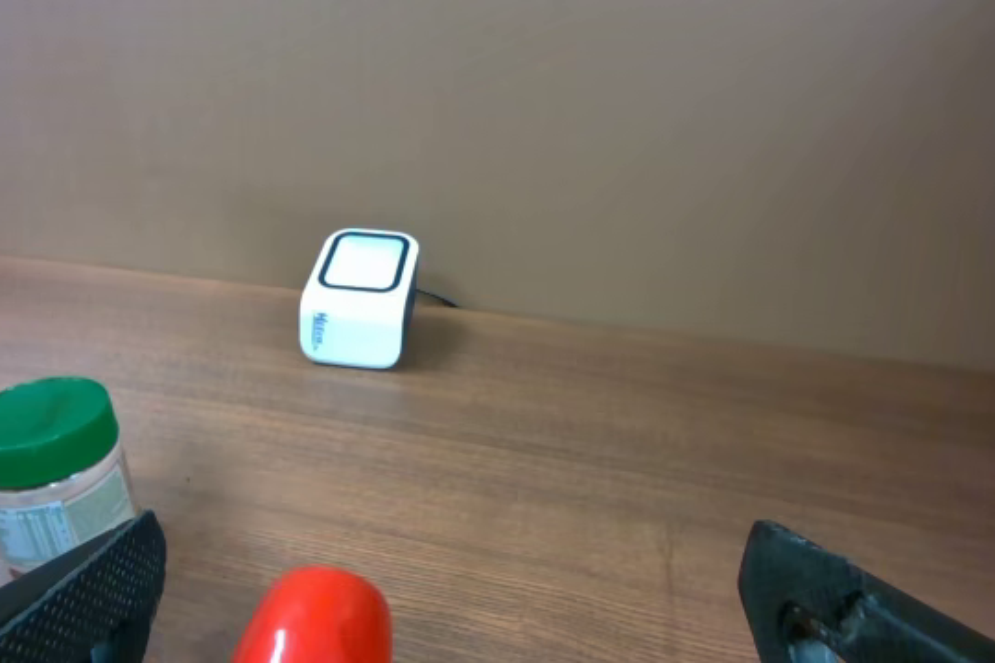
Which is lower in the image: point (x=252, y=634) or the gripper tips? point (x=252, y=634)
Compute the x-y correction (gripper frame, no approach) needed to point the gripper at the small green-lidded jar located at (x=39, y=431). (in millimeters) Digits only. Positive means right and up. (-193, -86)
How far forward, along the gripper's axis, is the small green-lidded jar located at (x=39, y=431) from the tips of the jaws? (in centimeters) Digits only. 15.7
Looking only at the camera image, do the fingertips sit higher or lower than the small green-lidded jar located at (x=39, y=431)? lower
